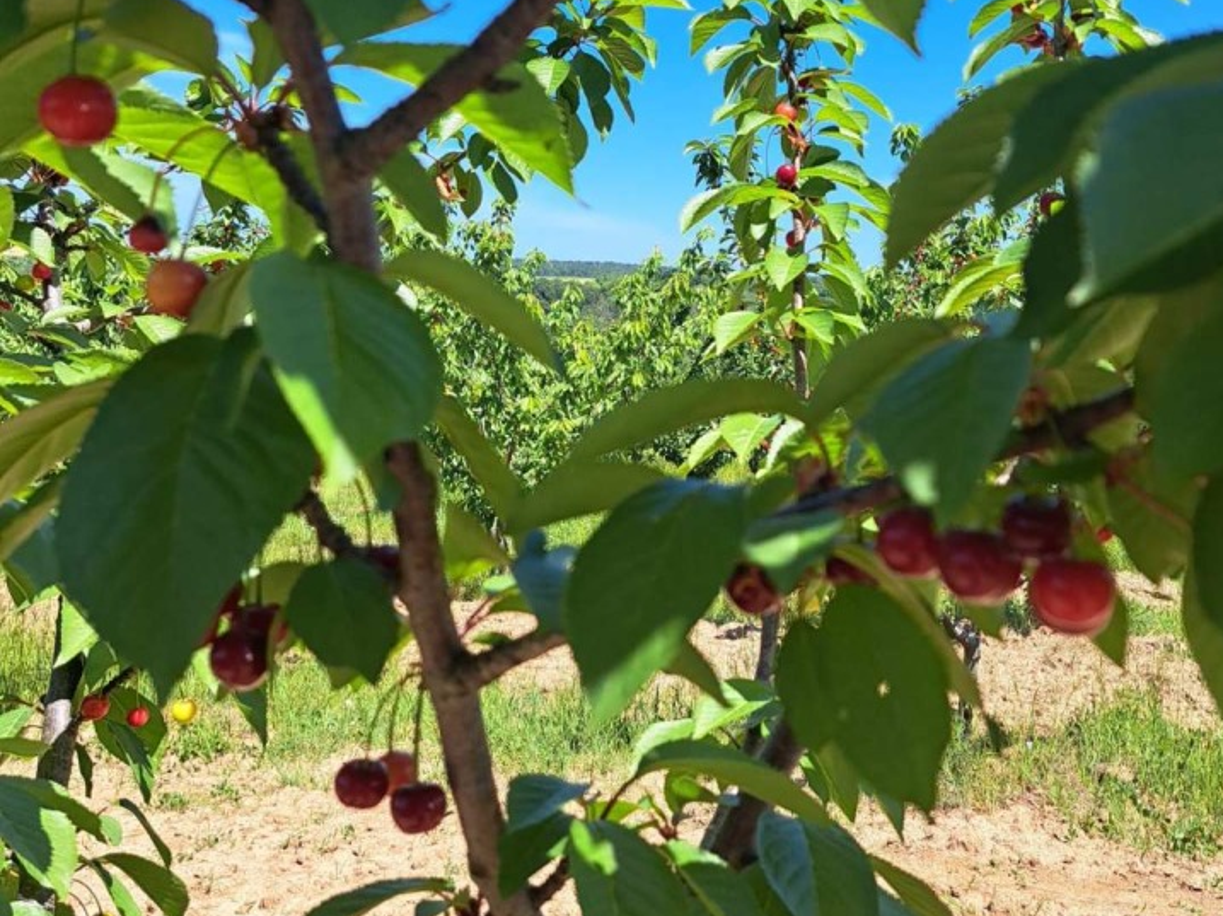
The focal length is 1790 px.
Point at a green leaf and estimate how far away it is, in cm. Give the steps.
Position in the image: (178, 495)
Edge pixels: (115, 650), (243, 331)
Apparent size = sqrt((243 - 115)^2 + (650 - 331)^2) = 344 px
True size: about 9.0 cm
Distance from the camera = focal length * true size / apparent size = 1790 * 9.0 / 344 = 46.8 cm
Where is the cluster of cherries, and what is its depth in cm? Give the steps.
Position in the image: (974, 563)
Edge pixels: (741, 563), (1112, 572)
Apparent size = sqrt((1112 - 741)^2 + (572 - 563)^2) = 371 px
True size: about 10.7 cm
Distance from the camera = focal length * true size / apparent size = 1790 * 10.7 / 371 = 51.6 cm
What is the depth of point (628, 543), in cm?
48.4
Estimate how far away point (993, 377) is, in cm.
42.8
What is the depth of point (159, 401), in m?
0.481
